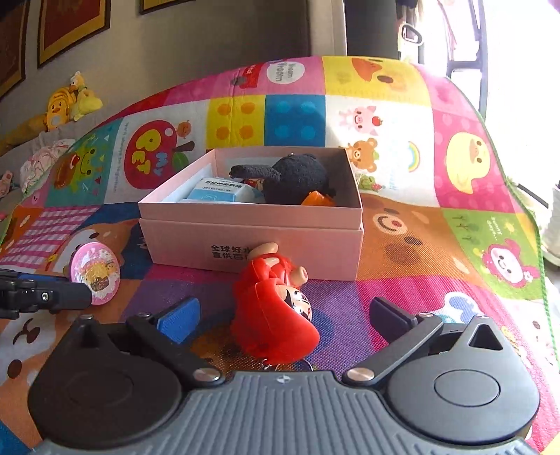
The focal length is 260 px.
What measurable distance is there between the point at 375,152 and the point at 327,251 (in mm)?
272

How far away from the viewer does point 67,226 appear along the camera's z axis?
13.01 inches

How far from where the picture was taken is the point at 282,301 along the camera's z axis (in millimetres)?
135

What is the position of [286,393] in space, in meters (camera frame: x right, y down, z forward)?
(0.001, 0.035, 0.050)

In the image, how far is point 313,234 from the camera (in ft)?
0.64

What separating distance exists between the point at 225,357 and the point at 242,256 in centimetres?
8.8

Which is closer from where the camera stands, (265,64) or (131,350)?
(131,350)

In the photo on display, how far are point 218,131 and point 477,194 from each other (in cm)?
48.2

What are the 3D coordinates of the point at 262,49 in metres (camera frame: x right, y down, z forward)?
(-0.096, -0.865, 0.990)

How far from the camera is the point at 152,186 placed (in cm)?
40.5

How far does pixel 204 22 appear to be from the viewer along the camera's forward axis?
904 mm

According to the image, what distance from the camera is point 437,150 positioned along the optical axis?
38.7cm

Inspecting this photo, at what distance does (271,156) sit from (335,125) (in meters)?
0.12

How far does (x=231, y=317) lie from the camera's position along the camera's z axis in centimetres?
18.6

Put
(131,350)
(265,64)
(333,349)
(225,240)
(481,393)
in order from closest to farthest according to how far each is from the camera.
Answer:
(481,393), (131,350), (333,349), (225,240), (265,64)

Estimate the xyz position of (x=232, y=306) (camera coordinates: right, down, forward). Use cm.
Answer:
(-4.0, 5.5, 19.7)

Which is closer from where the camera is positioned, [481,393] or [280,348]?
[481,393]

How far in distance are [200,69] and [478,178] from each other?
122.2 centimetres

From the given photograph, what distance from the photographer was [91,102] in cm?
92.4

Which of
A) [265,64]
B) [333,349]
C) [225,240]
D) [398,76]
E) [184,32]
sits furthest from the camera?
[184,32]

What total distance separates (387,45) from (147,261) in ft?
3.37

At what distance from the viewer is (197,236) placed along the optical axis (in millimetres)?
214

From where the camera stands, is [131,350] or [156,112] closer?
[131,350]
